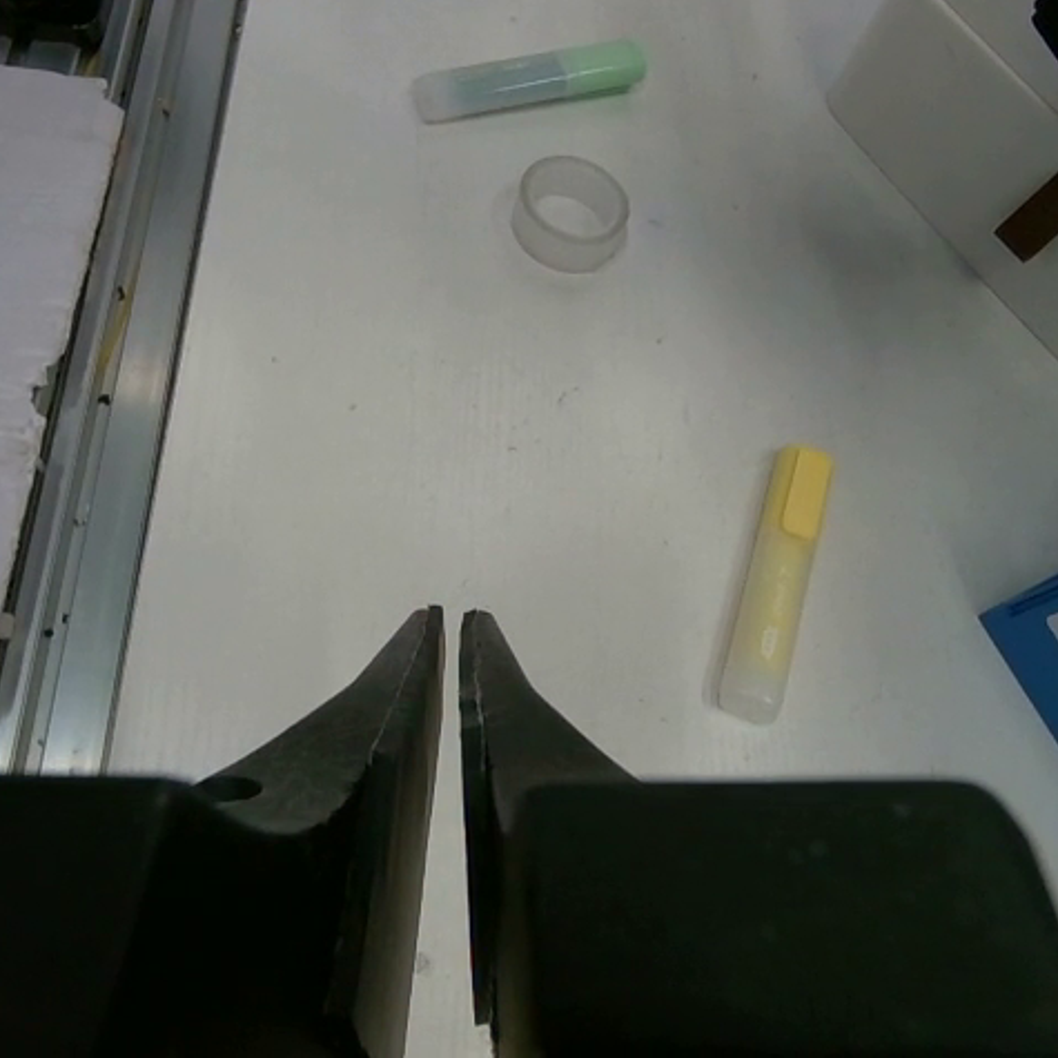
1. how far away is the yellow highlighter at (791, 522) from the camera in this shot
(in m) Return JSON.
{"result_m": 0.342}
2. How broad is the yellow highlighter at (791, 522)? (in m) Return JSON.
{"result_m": 0.021}
